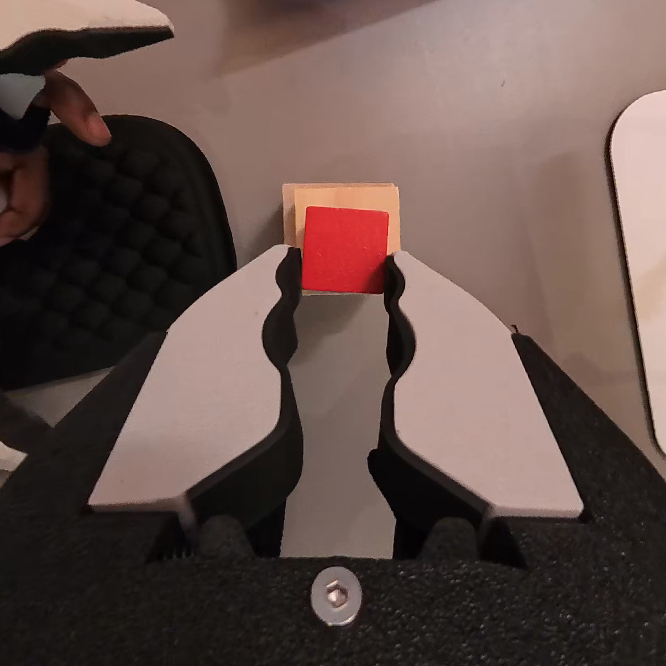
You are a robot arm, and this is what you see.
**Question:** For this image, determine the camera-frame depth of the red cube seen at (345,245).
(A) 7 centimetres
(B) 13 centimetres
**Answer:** B

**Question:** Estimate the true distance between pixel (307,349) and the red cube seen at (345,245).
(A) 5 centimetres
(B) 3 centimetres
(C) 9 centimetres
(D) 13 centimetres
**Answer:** D

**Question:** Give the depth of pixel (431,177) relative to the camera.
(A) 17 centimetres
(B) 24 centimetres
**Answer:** B

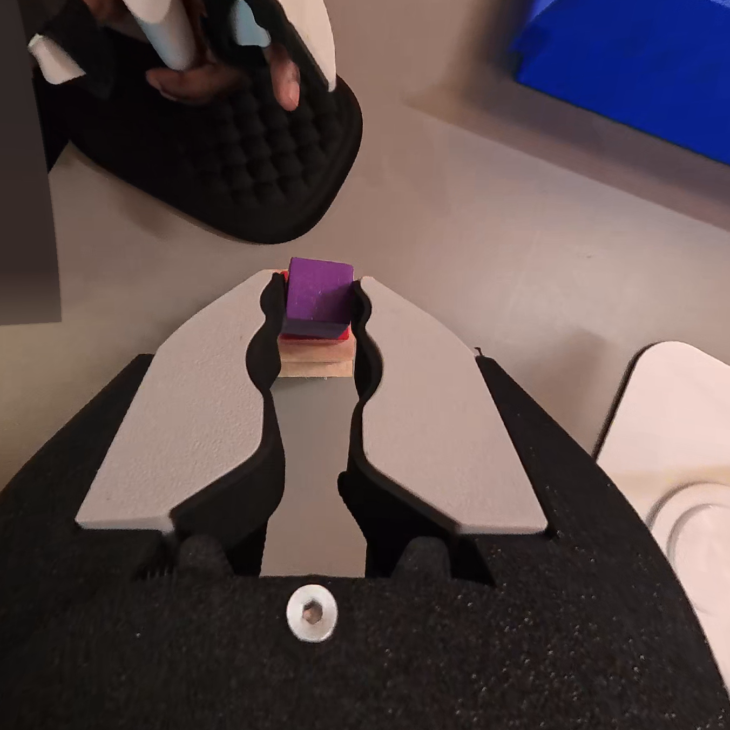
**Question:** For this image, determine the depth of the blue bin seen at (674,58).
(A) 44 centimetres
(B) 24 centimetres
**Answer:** B

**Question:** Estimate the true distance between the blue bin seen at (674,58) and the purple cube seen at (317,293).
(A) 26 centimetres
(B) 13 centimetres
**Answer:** A

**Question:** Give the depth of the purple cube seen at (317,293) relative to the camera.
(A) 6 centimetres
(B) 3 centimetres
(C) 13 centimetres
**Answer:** C

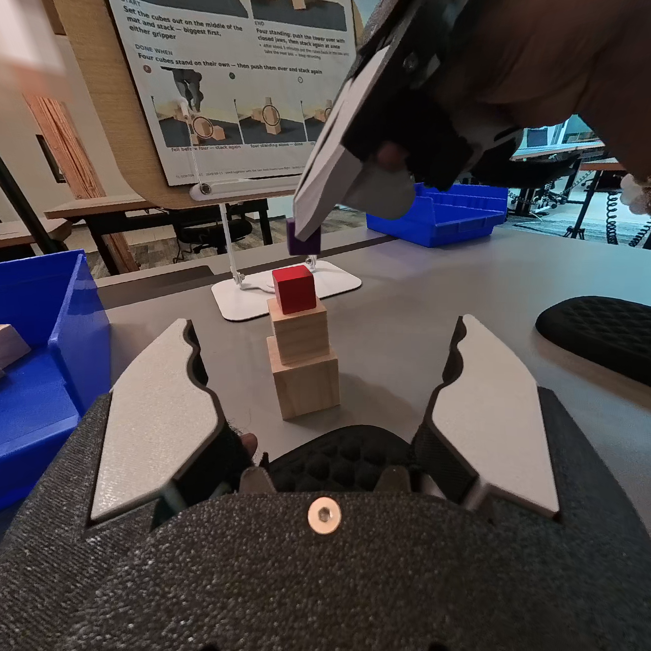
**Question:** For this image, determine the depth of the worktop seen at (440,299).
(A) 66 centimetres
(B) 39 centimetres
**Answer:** B

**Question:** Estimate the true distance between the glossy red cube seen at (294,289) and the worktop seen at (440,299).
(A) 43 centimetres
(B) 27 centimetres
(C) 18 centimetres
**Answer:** B

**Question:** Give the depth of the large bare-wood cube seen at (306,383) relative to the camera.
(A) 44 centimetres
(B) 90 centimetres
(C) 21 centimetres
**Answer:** C

